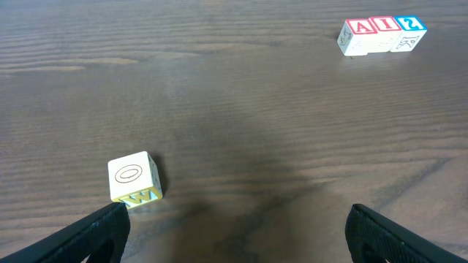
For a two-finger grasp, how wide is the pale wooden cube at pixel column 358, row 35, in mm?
roughly 39 mm
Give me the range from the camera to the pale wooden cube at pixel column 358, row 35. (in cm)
That's 26.6 cm.
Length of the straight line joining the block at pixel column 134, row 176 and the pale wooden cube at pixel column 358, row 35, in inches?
I'd say 10.7 in.
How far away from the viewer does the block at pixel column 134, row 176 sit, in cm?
Maybe 17.0 cm.
